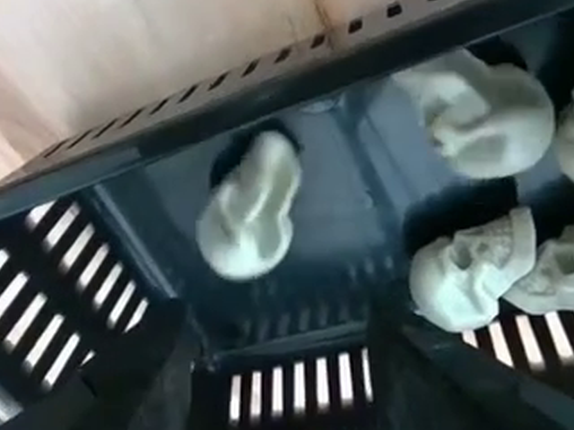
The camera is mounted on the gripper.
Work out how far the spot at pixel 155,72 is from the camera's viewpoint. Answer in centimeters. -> 13 cm, roughly.
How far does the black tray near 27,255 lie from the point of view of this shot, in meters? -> Around 0.12 m.
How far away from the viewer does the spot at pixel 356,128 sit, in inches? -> It's roughly 5 in from the lens.
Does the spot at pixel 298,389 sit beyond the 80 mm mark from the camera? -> yes
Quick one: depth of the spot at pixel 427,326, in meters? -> It's roughly 0.10 m from the lens.
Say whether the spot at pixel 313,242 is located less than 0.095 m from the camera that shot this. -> no
